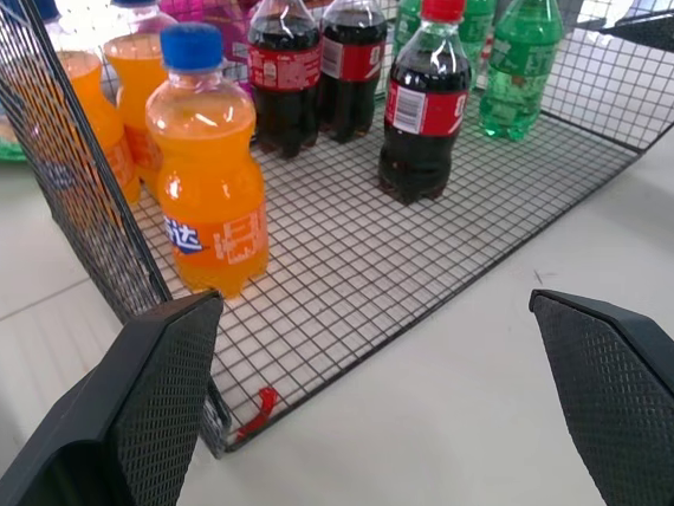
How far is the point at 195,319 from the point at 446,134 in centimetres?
29.6

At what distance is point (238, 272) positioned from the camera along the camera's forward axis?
0.943ft

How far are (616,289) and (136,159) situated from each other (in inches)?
14.09

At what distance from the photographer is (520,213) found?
388mm

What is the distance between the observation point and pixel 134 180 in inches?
13.69

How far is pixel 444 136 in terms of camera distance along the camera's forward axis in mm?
346

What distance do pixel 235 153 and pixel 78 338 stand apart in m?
0.149

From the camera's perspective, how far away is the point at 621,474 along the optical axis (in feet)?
0.239

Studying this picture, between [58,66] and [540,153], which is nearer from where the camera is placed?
[58,66]

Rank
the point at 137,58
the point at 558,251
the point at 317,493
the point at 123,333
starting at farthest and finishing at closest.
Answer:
the point at 558,251, the point at 137,58, the point at 317,493, the point at 123,333

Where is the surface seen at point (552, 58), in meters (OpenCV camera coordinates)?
(0.200, -0.181, 0.430)

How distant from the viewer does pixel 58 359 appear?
26.3 cm

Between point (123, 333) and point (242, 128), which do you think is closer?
point (123, 333)

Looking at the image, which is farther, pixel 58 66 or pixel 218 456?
pixel 218 456

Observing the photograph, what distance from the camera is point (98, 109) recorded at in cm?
29.9

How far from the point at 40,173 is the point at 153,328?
290 mm

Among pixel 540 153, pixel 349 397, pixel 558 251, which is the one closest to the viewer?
pixel 349 397

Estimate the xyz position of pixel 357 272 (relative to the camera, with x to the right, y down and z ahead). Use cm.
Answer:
(1.4, 1.4, 32.8)

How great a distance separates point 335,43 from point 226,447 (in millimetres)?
323

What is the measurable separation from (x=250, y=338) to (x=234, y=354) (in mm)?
14

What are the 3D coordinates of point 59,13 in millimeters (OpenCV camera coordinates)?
(-163, -141, 270)

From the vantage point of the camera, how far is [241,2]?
49.4 cm

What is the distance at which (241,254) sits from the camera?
11.00 inches
